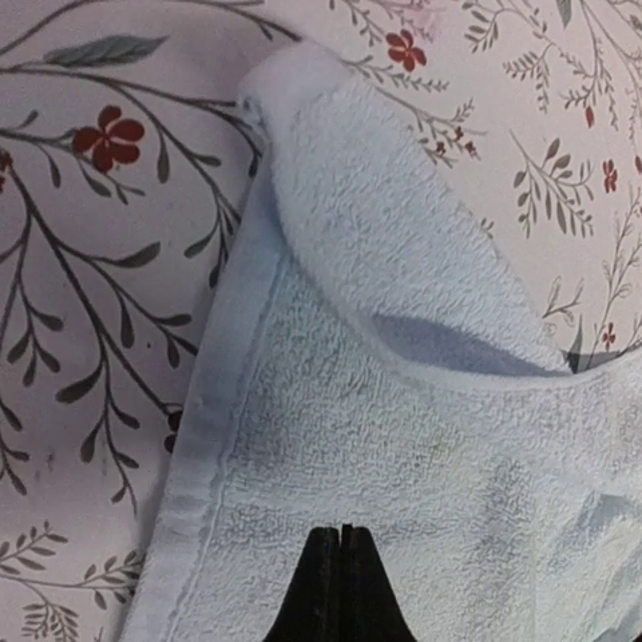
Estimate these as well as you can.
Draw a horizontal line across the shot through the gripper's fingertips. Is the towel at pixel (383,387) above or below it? In the shot, the towel at pixel (383,387) is above the gripper's fingertips.
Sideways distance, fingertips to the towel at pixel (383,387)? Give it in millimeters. Probably 13 mm right.
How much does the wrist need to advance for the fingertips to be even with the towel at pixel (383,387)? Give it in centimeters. About 4.8 cm along the axis.
